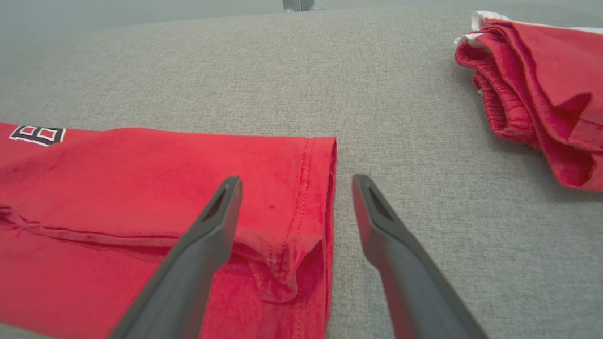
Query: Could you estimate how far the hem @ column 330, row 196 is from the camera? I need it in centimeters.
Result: I'd estimate 17.3 centimeters.
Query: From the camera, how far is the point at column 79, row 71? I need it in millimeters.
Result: 298 millimeters or so.
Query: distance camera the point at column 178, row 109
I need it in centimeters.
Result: The depth is 23.6 centimeters.
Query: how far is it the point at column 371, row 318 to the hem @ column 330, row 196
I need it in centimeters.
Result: About 6.8 centimeters apart.
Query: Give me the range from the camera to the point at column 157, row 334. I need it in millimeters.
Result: Somewhere near 57 millimeters.
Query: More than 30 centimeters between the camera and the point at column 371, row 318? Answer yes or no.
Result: no
